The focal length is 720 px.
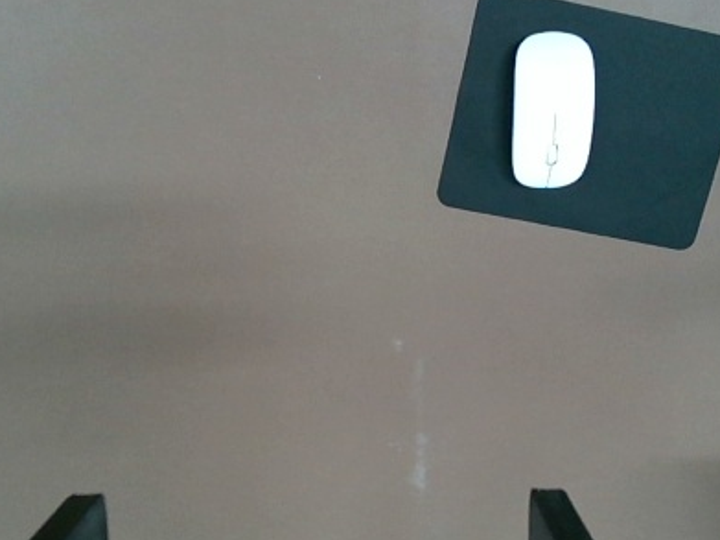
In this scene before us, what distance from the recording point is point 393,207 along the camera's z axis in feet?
1.780

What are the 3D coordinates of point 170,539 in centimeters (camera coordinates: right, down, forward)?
(-16.1, 22.8, 61.8)

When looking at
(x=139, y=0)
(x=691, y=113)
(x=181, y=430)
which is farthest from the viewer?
(x=181, y=430)

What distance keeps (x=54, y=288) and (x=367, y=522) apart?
32.2 cm

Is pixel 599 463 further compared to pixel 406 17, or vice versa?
pixel 599 463

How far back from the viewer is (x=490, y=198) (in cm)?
54.3

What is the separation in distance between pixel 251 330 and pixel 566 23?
0.332m

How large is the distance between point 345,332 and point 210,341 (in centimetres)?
10.6

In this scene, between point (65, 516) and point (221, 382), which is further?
point (221, 382)

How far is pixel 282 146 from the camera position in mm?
526

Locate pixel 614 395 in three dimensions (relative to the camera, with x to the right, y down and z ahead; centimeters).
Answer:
(21.0, 10.3, 59.2)

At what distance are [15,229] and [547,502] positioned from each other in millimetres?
501

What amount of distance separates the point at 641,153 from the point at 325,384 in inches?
12.04

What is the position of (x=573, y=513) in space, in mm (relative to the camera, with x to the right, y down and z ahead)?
(40, 46, 136)

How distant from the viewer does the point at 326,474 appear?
60.5 centimetres

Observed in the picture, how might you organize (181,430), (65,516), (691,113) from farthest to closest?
(181,430) > (691,113) > (65,516)

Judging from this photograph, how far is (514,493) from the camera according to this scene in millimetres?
615

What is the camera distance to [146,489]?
0.605 m

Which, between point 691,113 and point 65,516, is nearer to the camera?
point 65,516

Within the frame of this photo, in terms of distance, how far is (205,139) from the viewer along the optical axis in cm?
52.3

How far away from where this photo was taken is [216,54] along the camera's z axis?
50.6 centimetres

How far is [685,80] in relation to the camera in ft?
1.713

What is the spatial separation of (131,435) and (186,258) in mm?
159
